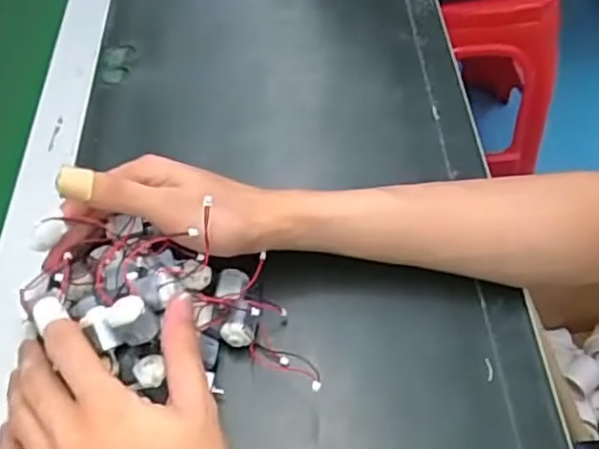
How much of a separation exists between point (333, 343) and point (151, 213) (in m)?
0.134

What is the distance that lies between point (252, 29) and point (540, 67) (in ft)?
2.606

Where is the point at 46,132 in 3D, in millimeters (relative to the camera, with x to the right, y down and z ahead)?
(-194, -71, 500)

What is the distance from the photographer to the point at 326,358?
1.279ft

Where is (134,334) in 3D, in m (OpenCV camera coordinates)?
(-0.084, 0.056, 0.334)

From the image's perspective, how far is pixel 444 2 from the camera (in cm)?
105.5

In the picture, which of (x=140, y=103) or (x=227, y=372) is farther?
(x=140, y=103)

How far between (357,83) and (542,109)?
0.837m

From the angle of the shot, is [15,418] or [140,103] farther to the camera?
[140,103]

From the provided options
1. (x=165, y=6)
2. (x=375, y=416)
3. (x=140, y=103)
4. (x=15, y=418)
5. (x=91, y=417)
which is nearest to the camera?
(x=91, y=417)

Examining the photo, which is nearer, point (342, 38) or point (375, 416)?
point (375, 416)

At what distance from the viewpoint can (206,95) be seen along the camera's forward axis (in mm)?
525

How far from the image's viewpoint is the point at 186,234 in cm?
36.1

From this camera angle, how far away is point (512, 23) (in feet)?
3.597

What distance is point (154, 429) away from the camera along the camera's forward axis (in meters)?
0.302

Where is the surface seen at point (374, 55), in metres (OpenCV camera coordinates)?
(0.064, -0.145, 0.553)

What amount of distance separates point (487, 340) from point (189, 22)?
379 millimetres

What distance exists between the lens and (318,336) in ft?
1.304

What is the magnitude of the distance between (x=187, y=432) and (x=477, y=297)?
0.649 feet

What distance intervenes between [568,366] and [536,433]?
0.815m

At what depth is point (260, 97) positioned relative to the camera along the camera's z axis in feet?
1.715

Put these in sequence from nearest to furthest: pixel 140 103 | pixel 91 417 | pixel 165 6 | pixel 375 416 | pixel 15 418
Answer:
pixel 91 417
pixel 15 418
pixel 375 416
pixel 140 103
pixel 165 6

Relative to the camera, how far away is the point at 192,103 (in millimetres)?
522
